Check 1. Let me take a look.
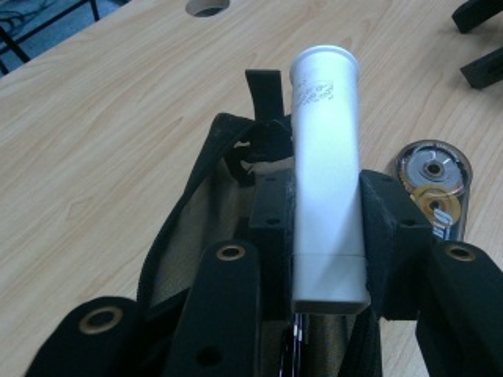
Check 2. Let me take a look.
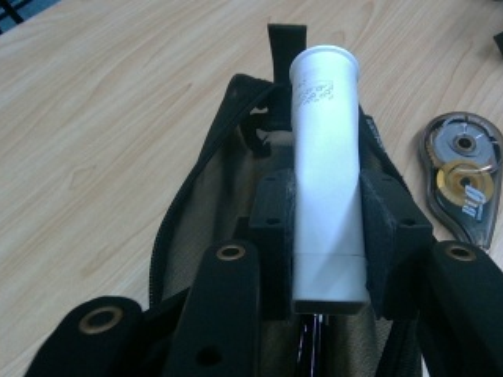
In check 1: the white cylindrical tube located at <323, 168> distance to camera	107 mm.
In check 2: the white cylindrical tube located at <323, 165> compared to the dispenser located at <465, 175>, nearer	The white cylindrical tube.
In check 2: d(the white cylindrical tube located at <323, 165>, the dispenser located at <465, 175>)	125 mm.
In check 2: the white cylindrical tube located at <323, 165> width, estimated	20 mm.
